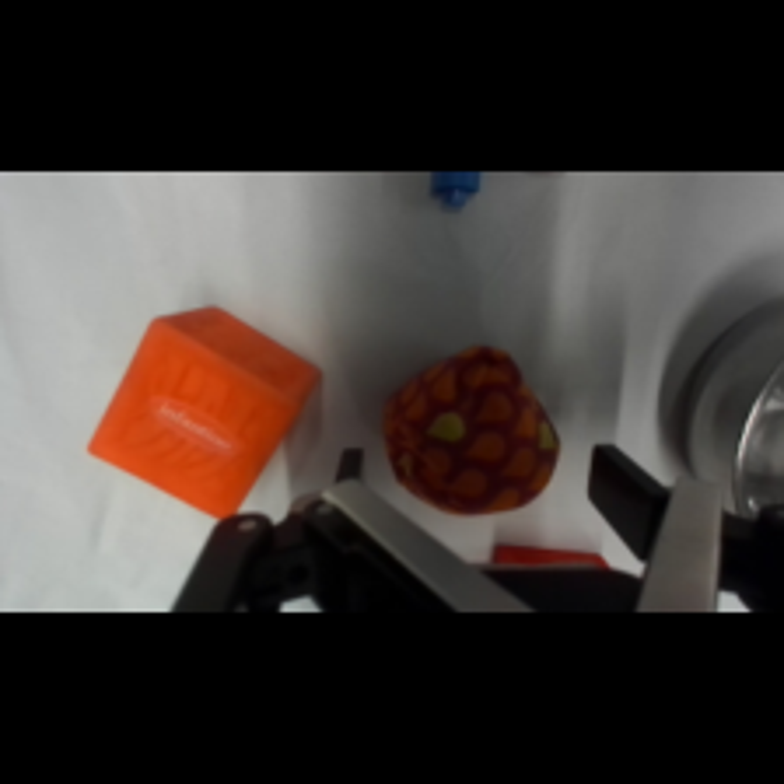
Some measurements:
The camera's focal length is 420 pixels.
[request] True or false: from the camera, it is false that the ball is left of the orange cube at pixel column 201, row 407?
[reply] True.
[request] To carry something from the ball over to the orange cube at pixel column 201, row 407, which direction in the camera image does the arm travel, right or left?
[reply] Left.
